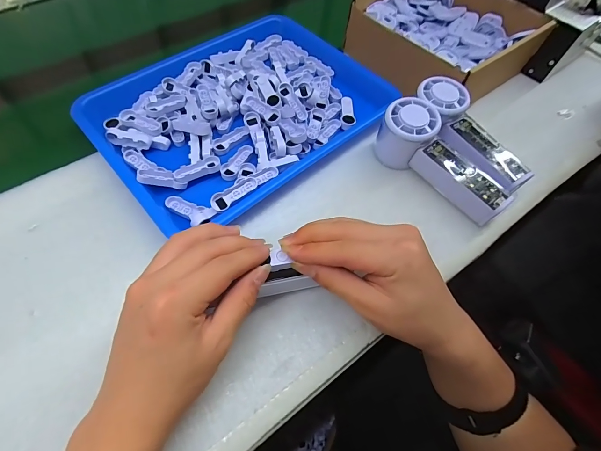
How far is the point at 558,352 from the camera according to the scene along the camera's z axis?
470mm

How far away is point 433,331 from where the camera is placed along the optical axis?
0.790ft

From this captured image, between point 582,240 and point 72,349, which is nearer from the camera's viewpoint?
point 72,349

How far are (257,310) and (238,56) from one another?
35.8cm

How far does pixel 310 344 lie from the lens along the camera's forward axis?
0.902 ft

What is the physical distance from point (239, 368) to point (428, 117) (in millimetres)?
306

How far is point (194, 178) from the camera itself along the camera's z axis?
34.0cm

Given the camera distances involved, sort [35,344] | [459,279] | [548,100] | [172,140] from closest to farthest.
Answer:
1. [35,344]
2. [172,140]
3. [548,100]
4. [459,279]

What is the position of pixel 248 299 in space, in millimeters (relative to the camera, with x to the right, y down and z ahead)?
(-38, 53, 228)

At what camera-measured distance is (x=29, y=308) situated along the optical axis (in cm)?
27.0

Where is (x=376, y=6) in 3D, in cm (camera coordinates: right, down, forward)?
(10.5, -30.7, 46.3)

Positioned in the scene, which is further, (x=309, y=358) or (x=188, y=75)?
(x=188, y=75)

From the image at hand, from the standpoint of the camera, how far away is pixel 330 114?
0.416 meters

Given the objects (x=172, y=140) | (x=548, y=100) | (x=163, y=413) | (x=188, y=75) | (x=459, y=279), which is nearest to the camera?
(x=163, y=413)

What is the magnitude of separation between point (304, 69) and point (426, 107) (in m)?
0.191

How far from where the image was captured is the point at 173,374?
0.184 metres

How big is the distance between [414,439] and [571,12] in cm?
62.4

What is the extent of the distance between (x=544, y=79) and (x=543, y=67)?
19 millimetres

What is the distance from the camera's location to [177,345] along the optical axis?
0.612 ft

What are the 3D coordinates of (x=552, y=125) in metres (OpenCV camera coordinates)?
(0.336, -0.134, 0.457)

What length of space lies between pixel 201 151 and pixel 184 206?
0.224ft

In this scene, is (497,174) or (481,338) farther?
(497,174)

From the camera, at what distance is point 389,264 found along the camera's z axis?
23.0cm
